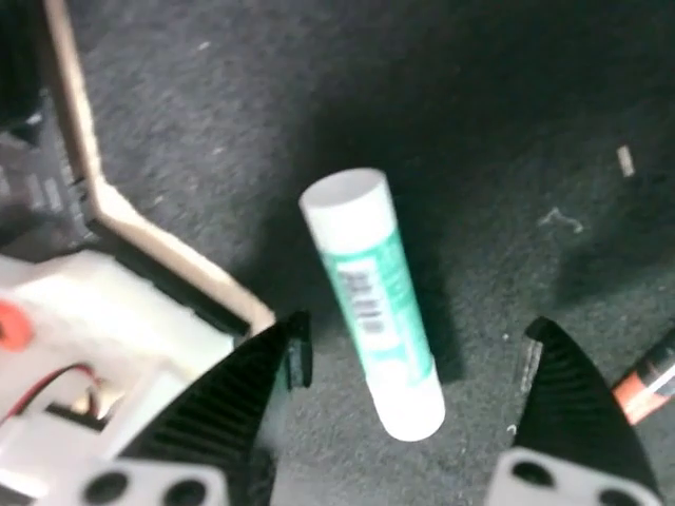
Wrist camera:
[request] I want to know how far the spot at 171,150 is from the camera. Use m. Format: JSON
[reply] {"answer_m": 0.123}
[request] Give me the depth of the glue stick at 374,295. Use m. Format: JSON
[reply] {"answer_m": 0.118}
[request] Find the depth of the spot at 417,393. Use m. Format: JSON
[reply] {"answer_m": 0.138}
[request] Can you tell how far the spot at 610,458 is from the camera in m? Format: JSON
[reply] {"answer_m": 0.080}
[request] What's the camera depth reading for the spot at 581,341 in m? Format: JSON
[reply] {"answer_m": 0.136}
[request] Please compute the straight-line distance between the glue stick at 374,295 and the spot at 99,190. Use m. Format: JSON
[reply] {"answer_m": 0.083}
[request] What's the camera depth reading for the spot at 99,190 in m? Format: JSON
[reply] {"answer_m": 0.134}
